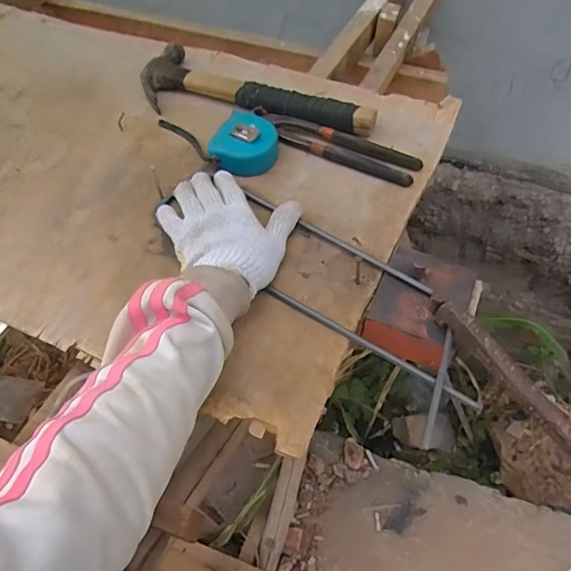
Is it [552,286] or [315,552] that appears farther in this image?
[552,286]

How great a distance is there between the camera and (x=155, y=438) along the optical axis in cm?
32.3

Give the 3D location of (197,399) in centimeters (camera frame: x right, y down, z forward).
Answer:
(-6.8, 8.8, 37.3)

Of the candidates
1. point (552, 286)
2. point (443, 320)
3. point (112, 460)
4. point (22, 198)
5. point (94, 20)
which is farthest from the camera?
point (552, 286)

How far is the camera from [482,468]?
1.75 meters

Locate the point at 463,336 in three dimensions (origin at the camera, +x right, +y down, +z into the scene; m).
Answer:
(0.161, 0.047, 0.437)

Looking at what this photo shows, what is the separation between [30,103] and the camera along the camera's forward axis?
0.68m

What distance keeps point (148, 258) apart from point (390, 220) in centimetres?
27.2

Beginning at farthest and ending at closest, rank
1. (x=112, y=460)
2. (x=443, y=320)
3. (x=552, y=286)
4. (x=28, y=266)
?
(x=552, y=286) > (x=28, y=266) > (x=443, y=320) > (x=112, y=460)

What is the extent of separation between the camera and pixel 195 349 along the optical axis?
372 millimetres

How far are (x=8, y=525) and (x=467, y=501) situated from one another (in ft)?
4.28

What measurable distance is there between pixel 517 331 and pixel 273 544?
43.78 inches

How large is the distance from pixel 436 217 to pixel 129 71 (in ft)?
3.38

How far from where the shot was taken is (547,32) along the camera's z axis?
1.05 metres

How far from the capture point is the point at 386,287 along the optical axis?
0.50 m

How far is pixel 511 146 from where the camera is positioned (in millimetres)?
1288

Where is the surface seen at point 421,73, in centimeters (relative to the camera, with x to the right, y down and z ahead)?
(26.2, -40.9, 93.2)

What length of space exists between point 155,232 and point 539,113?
41.96 inches

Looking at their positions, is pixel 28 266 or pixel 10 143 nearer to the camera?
pixel 28 266

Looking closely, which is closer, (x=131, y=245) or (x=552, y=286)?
(x=131, y=245)

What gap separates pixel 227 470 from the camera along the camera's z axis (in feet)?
4.33

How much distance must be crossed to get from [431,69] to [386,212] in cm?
53.7

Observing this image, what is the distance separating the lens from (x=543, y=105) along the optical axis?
1165mm
